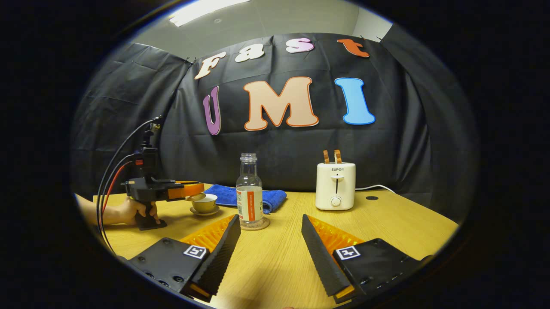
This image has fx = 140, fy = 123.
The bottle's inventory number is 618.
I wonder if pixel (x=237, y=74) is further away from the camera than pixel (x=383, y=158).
Yes.
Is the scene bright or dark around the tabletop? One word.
Bright
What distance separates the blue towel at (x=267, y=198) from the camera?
43.4 cm.
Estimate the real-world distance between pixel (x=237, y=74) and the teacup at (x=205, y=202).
80.1 cm.
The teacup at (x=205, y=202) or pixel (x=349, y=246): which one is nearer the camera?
Pixel (x=349, y=246).
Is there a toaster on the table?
Yes, there is.
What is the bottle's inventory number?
It is 618.
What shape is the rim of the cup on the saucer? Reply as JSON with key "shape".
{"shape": "round"}
